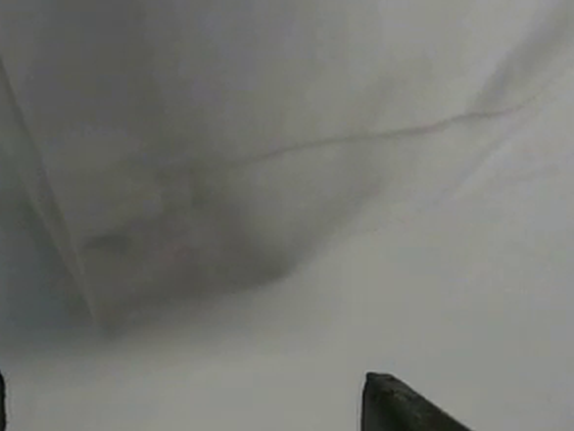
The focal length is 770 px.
estimated depth of the spot at pixel (494, 363) (mm): 252
depth of the spot at pixel (353, 326) (mm): 208
the spot at pixel (437, 30) distance from viewpoint (mm): 142
dist the spot at pixel (73, 63) to the spot at pixel (353, 326) (mm): 114
the spot at pixel (87, 392) z distance from camera (mm): 193
the spot at pixel (163, 312) distance to camera (mm): 177
